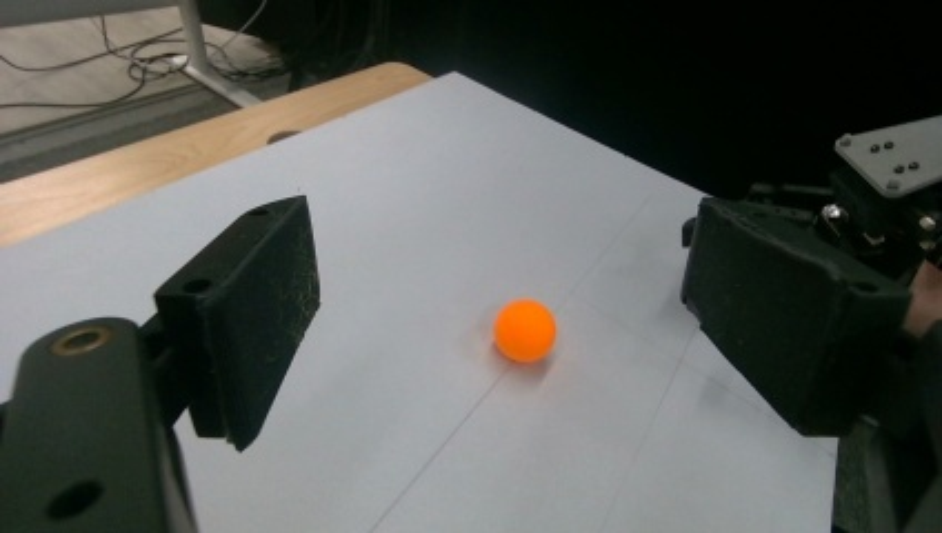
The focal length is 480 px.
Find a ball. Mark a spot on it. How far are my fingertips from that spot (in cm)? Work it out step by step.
Where the fingertips would meet: pixel (491, 245), depth ≈ 10.8 cm
Ball: pixel (525, 329), depth ≈ 29.6 cm
Ahead = object depth - fingertip depth = 29.6 - 10.8 = 18.8 cm
Right of the fingertips ≈ 2.9 cm
Down from the fingertips ≈ 4.3 cm
Distance = √(ahead² + right² + down²) = √(18.8² + 2.9² + 4.3²) = 19.5 cm
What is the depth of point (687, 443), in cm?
29.9
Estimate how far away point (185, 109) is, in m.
1.683
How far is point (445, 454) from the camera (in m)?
0.265
